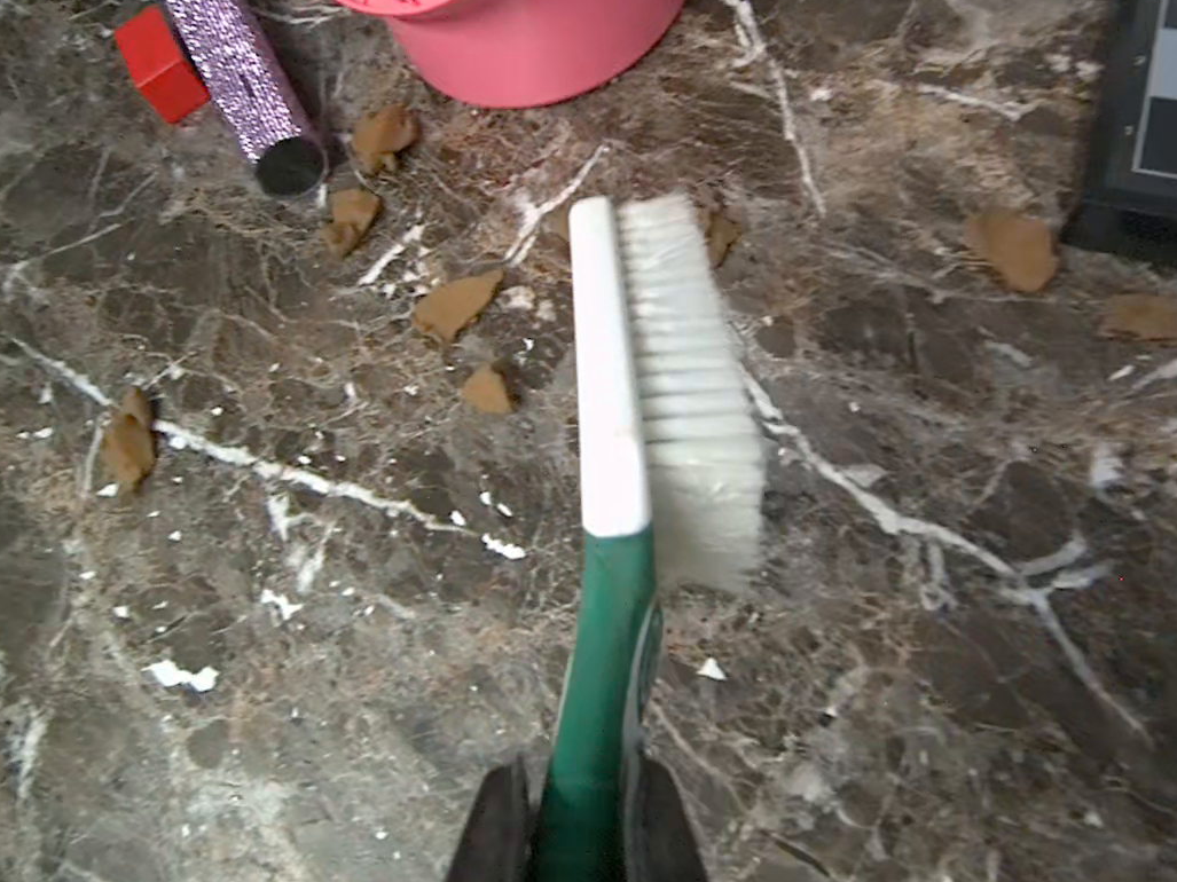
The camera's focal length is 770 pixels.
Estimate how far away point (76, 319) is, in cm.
39.6
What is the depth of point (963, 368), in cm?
28.2
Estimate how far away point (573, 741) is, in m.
0.091
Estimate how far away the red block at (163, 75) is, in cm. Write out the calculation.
Physical span ~ 6.3 cm
Edges: (132, 19), (186, 116)
Span in the image = sqrt((186 - 132)**2 + (116 - 19)**2) = 111 px
Depth = focal length * physical span / span in the image = 770 * 6.3 / 111 = 43.7 cm
